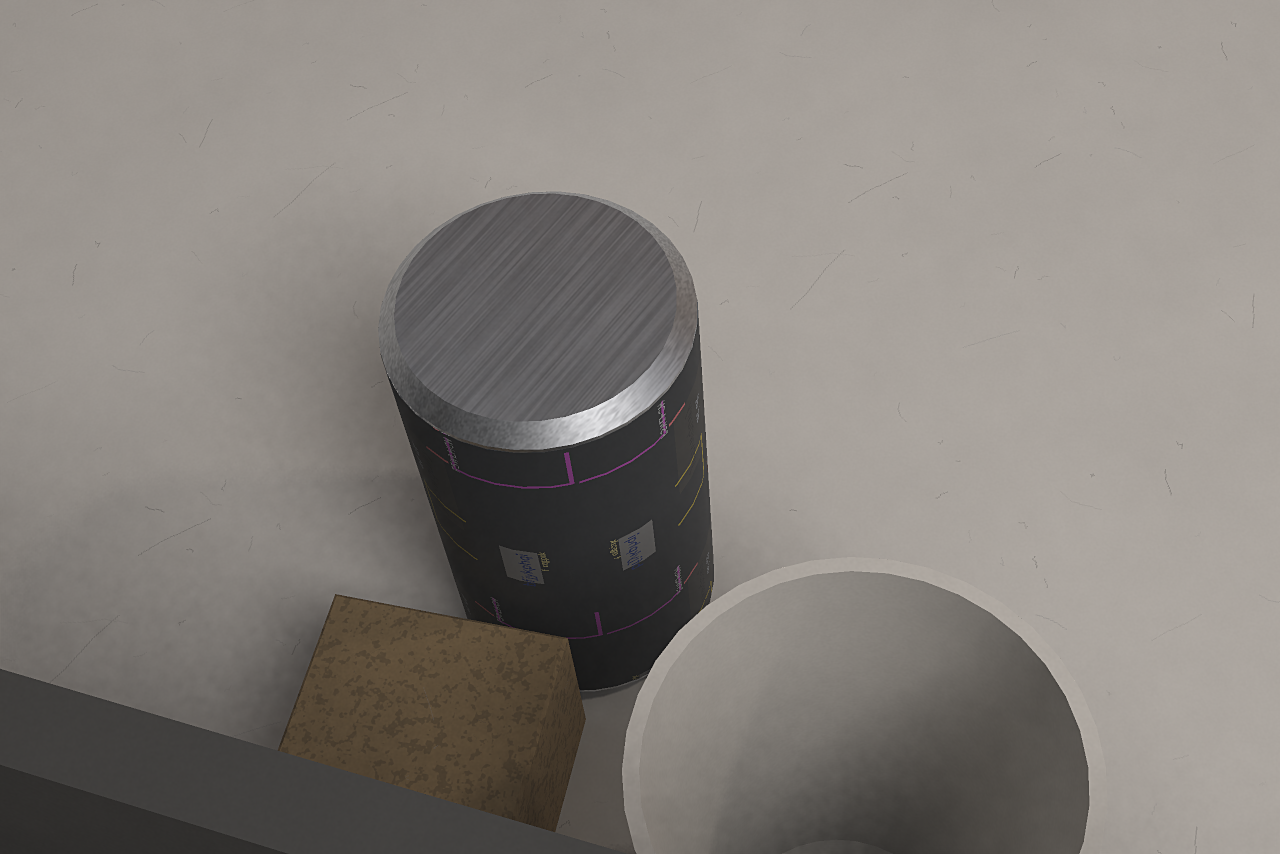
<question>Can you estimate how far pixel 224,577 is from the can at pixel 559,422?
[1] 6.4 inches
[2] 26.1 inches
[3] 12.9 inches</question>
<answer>[1]</answer>
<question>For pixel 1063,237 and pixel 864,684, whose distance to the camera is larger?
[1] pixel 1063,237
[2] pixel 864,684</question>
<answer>[1]</answer>
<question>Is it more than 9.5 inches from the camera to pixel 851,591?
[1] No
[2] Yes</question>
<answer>[2]</answer>
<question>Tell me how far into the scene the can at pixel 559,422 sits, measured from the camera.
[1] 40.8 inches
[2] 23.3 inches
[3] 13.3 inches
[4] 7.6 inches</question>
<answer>[3]</answer>
